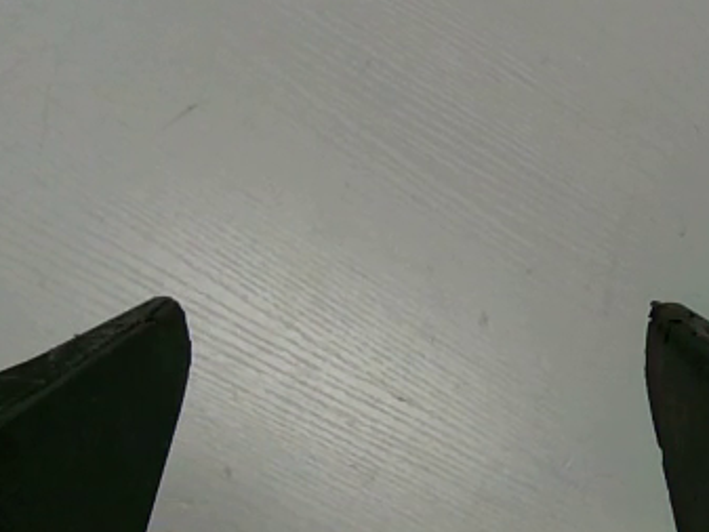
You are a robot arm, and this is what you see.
Input: Estimate depth: the point at <404, 322>.
Output: The camera is 35.3 centimeters from the point at <404, 322>.
Input: I'm checking: the point at <181, 41> further than 70 centimeters from the camera? Yes or no?
Output: no
Input: Work out how far the point at <489, 301> is from the camera's viewpoint.
Output: Approximately 36.5 centimeters.
